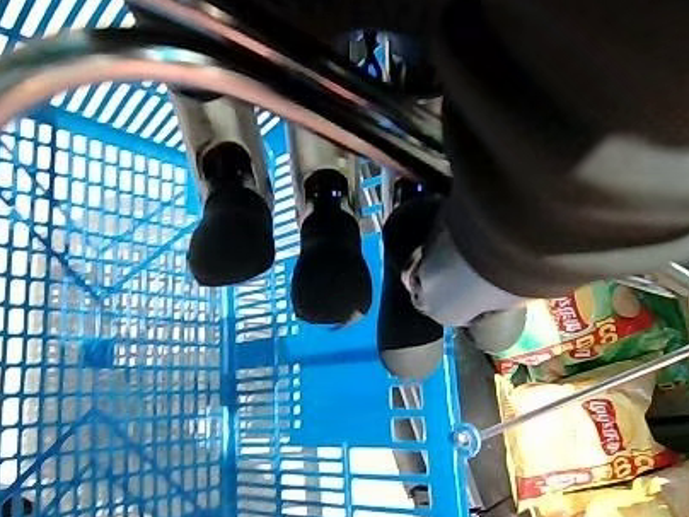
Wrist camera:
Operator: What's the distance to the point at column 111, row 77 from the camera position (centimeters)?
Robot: around 8.0 centimeters
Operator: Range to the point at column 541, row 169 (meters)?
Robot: around 0.063 meters
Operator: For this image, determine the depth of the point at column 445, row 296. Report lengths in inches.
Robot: around 4.1 inches
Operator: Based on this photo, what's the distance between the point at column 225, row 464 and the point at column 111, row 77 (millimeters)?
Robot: around 361 millimeters
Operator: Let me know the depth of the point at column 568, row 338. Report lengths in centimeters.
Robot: around 73.3 centimeters
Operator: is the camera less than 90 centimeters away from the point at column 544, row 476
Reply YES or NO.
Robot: YES
